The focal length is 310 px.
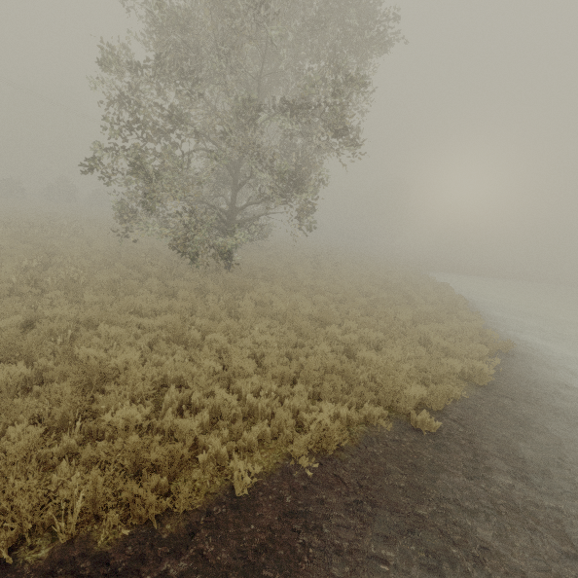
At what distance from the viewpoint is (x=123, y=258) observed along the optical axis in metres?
16.2

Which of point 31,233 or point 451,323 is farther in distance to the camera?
point 31,233

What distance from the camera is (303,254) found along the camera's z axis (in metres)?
26.4

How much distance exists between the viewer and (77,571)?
337cm

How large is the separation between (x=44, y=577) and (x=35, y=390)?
334 centimetres

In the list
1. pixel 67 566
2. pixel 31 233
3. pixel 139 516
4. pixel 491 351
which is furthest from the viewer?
pixel 31 233

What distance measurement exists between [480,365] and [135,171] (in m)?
13.2

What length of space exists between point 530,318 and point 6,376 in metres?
26.1

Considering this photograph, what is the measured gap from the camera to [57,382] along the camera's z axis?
566cm

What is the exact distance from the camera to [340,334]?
10.2 m

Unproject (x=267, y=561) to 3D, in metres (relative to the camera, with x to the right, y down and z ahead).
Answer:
(-0.26, 3.22, 3.75)

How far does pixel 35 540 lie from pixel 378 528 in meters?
4.17

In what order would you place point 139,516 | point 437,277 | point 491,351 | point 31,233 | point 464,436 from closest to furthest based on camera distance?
point 139,516 → point 464,436 → point 491,351 → point 31,233 → point 437,277

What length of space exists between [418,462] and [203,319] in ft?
21.4

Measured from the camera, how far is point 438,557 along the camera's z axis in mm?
4144

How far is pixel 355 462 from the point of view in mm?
5487

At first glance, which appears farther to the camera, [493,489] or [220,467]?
[493,489]

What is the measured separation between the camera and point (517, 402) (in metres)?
8.67

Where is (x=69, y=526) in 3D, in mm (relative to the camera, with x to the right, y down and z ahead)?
(-2464, 2673, 3599)

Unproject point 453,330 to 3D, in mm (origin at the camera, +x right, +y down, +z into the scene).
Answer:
(7149, 1792, 13413)

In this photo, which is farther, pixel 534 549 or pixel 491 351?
pixel 491 351

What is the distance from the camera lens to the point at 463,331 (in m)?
12.8

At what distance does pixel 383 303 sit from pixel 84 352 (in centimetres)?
1344
